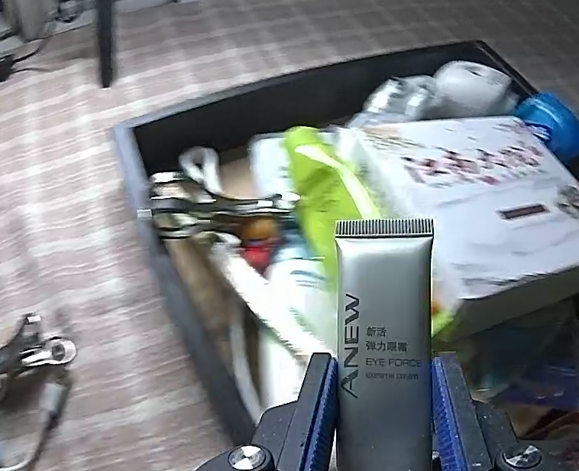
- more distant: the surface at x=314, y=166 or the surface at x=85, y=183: surface at x=85, y=183
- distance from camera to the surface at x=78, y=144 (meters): 0.329
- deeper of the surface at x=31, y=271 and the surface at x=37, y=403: surface at x=31, y=271
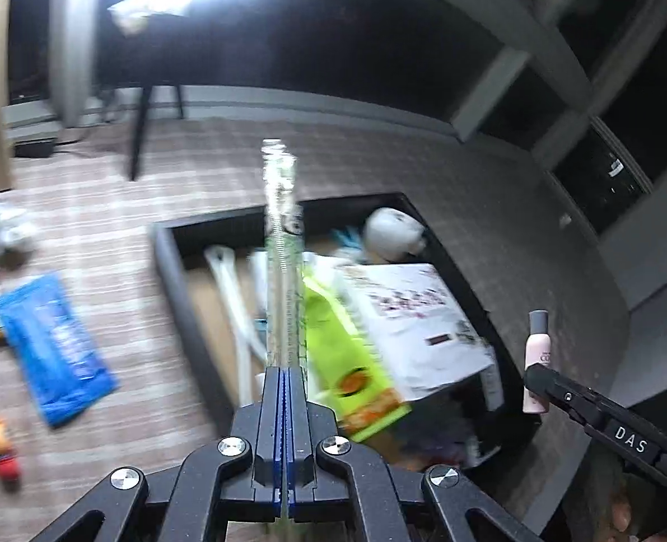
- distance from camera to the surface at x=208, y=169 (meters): 0.373
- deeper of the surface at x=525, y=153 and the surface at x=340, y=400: surface at x=525, y=153
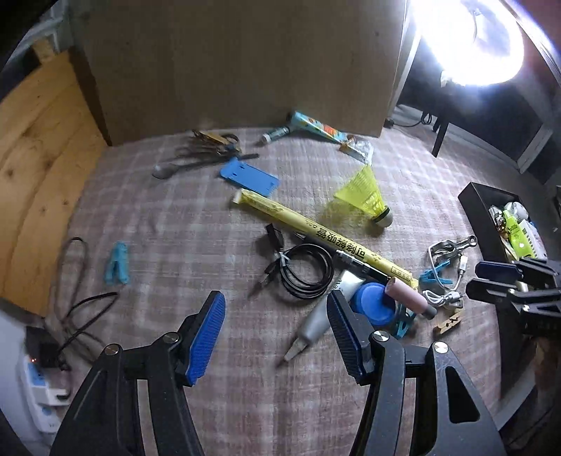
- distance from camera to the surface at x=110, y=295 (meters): 0.185
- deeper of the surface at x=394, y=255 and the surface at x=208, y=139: surface at x=208, y=139
